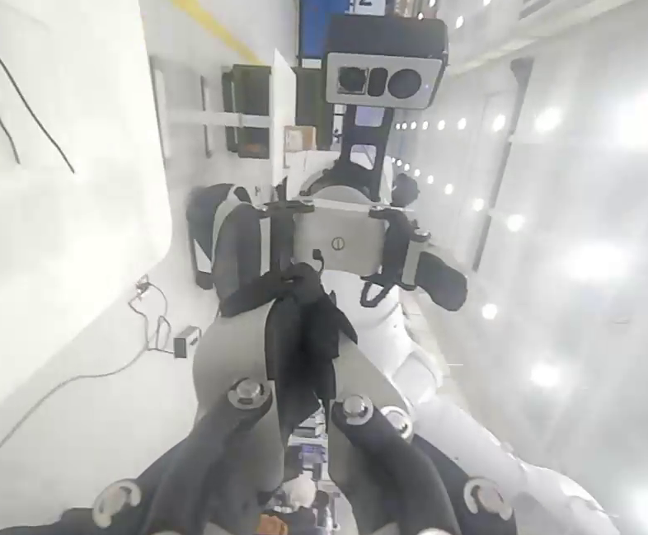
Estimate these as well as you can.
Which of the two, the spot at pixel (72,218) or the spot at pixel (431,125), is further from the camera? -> the spot at pixel (431,125)
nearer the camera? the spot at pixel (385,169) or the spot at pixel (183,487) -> the spot at pixel (183,487)
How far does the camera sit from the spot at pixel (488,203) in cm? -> approximately 628 centimeters
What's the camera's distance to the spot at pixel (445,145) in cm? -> approximately 686 centimeters
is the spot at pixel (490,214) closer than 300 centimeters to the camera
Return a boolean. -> false
